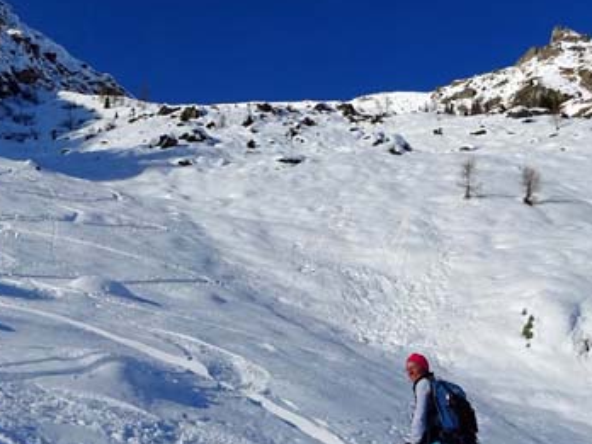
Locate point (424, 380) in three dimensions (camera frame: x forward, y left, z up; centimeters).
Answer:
(544, -119, -147)

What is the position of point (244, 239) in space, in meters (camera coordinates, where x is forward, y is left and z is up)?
(23.81, 2.07, -0.71)

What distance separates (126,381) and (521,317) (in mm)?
12477

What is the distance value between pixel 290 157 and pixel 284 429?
31936mm

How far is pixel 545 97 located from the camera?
6691 cm

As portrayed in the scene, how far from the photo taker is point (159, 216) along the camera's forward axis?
82.8ft

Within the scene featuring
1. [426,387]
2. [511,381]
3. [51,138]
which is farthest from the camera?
[51,138]

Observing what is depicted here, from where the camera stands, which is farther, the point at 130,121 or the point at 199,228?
the point at 130,121

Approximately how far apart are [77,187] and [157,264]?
1212 cm

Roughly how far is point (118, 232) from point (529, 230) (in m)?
15.8

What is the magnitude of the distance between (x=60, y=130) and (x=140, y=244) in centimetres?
4148

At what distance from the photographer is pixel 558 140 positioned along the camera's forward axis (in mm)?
42413

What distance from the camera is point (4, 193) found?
2277 cm

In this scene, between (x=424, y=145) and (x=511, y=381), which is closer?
(x=511, y=381)

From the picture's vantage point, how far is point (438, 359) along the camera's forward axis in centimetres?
1590

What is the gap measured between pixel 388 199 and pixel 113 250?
15138 mm

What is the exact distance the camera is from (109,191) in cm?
2888

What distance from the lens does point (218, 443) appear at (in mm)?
6758

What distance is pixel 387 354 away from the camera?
50.4 ft

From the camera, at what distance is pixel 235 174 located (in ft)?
115

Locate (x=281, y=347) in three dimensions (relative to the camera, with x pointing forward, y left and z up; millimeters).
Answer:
(12349, 308, -2648)

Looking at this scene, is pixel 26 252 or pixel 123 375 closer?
pixel 123 375

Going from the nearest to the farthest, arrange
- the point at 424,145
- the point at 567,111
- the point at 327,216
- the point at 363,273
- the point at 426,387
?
the point at 426,387 → the point at 363,273 → the point at 327,216 → the point at 424,145 → the point at 567,111
